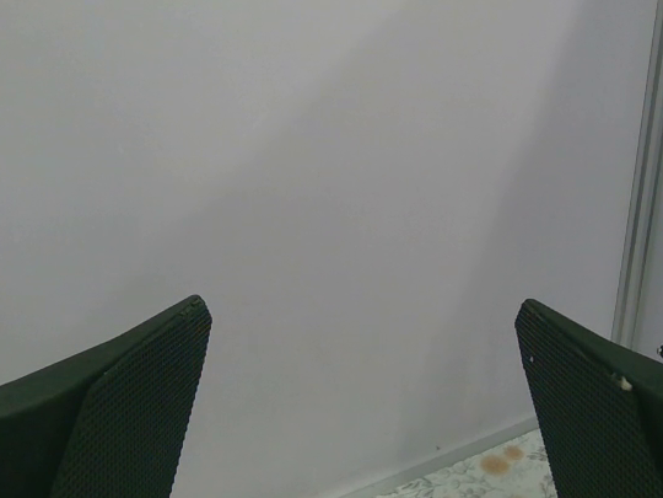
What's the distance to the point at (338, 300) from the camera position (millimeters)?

639 millimeters.

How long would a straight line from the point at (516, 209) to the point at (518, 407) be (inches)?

13.3 inches.

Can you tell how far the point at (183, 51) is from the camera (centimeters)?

49.4 centimeters.

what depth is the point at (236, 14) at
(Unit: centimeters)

50.0 centimeters.

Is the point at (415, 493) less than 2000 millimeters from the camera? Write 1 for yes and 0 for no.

1

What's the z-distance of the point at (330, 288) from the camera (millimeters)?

629 millimeters.

